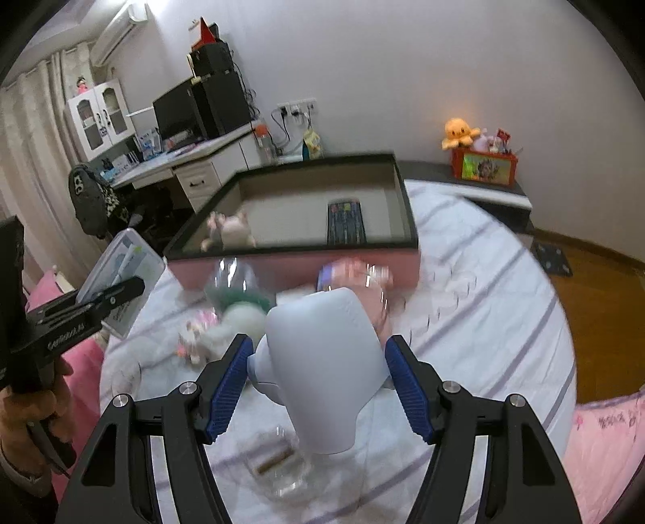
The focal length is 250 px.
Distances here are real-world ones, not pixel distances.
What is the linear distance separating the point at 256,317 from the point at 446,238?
8.83 inches

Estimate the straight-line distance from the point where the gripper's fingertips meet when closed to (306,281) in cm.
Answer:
11.3

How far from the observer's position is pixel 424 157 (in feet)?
3.801

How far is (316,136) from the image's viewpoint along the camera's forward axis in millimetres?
1236

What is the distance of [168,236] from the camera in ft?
5.905

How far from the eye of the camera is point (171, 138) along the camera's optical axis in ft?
4.915

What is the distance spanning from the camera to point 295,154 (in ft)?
4.560

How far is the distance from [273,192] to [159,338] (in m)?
0.307

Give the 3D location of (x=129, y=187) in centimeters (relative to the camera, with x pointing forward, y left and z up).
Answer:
(138.7, 142.1, 67.2)

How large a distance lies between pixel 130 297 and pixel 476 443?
0.952 ft

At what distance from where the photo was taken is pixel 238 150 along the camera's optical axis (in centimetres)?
117.5

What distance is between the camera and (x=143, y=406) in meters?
0.060

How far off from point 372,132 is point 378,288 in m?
1.301

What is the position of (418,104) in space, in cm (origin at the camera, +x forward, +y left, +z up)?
(96.3, -51.0, 87.0)

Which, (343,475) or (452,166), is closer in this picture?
(343,475)

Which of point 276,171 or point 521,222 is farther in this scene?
point 521,222

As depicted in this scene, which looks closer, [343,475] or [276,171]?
[343,475]

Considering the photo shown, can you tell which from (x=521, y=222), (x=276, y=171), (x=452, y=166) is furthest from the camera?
(x=452, y=166)

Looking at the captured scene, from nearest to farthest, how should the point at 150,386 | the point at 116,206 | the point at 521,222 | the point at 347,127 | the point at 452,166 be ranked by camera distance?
the point at 150,386 → the point at 521,222 → the point at 452,166 → the point at 347,127 → the point at 116,206

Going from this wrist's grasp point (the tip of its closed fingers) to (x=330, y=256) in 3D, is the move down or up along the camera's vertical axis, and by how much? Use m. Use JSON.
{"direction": "up", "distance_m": 0.053}

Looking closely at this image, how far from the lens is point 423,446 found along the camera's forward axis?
0.415 feet

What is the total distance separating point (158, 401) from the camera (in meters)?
0.063

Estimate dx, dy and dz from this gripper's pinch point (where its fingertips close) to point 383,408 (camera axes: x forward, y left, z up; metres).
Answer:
(0.026, -0.046, -0.057)

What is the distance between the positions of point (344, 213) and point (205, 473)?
302mm

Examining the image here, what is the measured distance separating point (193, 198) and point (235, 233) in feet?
3.809

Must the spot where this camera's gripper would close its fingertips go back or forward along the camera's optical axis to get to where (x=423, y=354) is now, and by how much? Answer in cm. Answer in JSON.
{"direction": "forward", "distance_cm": 4.8}

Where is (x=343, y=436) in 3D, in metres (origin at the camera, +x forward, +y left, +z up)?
(0.068, -0.008, -0.052)
